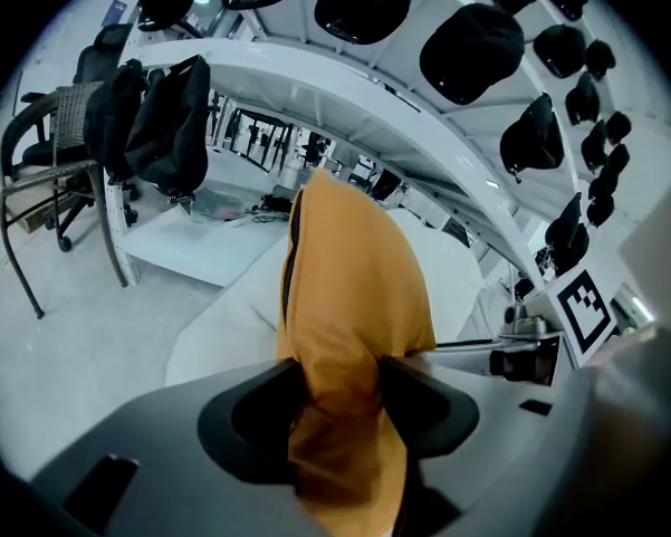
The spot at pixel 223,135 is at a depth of 63 centimetres.
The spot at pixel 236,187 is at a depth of 51 centimetres.
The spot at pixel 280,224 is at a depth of 72 centimetres.
